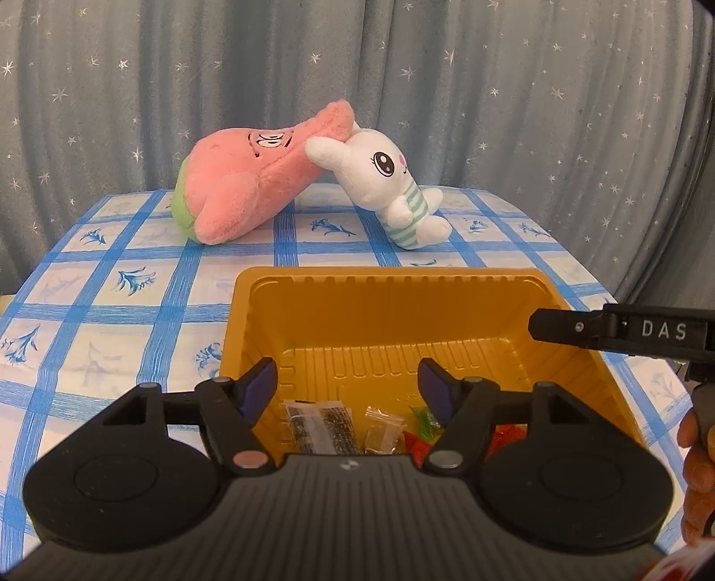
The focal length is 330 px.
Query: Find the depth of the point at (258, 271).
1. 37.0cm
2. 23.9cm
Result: 2. 23.9cm
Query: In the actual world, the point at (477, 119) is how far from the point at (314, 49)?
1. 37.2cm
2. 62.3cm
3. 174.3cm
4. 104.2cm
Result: 1. 37.2cm
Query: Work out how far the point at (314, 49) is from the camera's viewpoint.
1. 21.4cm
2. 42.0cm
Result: 2. 42.0cm
